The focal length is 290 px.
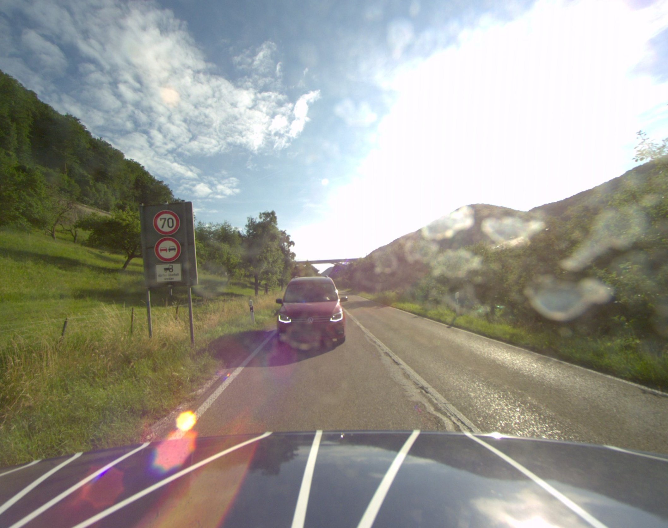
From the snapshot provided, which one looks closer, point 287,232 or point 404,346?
point 404,346

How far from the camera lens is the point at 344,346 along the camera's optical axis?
24.8 feet

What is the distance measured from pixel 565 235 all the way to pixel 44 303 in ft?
75.8

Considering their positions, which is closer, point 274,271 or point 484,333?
point 484,333

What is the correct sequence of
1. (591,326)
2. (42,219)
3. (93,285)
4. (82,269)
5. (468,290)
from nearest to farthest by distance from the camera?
(591,326) → (468,290) → (93,285) → (82,269) → (42,219)

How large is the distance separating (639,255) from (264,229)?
2686cm

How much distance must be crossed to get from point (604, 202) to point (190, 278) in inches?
413

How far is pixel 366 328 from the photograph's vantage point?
33.9 feet

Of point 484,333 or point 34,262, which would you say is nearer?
point 484,333

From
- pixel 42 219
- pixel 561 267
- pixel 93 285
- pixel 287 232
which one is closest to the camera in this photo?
pixel 561 267

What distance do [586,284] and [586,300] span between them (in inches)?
39.6

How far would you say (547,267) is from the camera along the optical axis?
977cm

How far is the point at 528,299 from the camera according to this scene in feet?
31.8

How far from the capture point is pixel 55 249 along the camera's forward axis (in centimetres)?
2924

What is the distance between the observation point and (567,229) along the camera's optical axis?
36.6ft

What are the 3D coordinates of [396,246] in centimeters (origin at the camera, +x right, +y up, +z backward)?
(616, 169, -2935)

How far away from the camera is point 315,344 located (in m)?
7.08

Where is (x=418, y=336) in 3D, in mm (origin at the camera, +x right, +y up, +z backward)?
(2495, -2178, -8546)

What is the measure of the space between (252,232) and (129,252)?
14.4m

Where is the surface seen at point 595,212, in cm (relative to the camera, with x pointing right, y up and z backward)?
(879, 168, -1033)

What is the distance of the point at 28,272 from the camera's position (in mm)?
17349

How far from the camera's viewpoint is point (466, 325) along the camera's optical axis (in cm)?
969

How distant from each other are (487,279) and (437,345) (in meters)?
11.2
